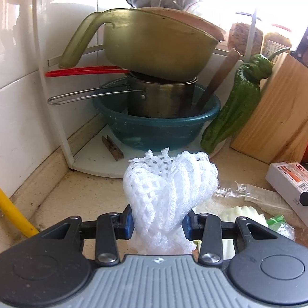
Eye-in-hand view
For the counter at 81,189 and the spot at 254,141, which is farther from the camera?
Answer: The spot at 254,141
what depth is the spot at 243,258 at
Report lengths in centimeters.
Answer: 5.4 cm
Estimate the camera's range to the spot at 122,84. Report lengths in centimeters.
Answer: 25.7 cm
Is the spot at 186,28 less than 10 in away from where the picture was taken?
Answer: Yep
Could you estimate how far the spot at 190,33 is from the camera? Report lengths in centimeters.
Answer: 17.7 cm
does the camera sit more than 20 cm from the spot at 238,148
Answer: Yep
